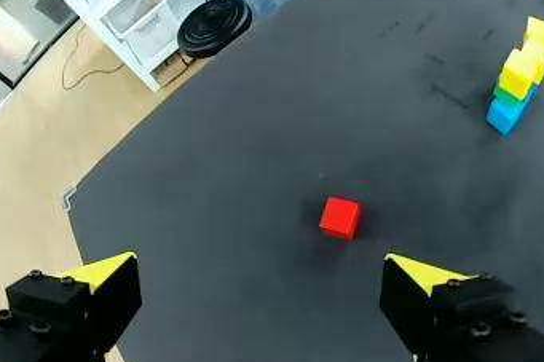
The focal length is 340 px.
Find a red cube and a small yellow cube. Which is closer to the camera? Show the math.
Red cube: at (340, 217), depth ≈ 30.0 cm
Small yellow cube: at (538, 29), depth ≈ 24.1 cm
Depths: 24.1 < 30.0
Closer: small yellow cube
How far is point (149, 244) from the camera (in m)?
0.40
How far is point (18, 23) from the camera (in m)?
2.44
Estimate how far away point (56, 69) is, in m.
2.43
